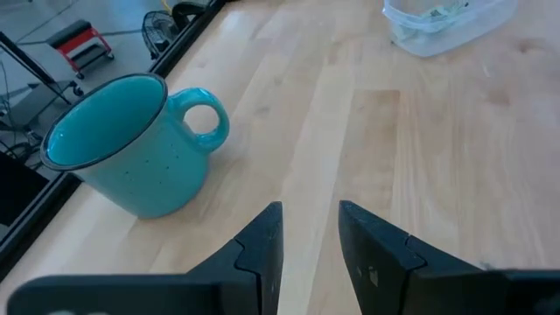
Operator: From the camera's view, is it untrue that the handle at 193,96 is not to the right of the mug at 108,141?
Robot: Yes.
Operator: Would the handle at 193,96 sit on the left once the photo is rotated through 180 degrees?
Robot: No.
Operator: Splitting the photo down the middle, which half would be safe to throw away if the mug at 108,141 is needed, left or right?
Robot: Right.
